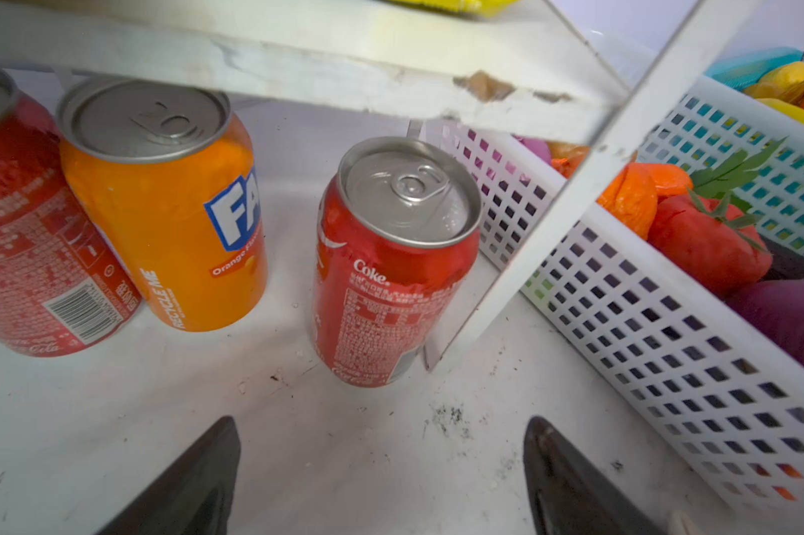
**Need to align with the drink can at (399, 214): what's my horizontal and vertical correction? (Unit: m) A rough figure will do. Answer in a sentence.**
You point straight at the drink can at (399, 214) after moving 0.01 meters to the right and 0.05 meters up.

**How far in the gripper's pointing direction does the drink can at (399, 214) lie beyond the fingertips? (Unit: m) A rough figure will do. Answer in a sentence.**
In the gripper's forward direction, the gap from the tips to the drink can at (399, 214) measures 0.05 meters.

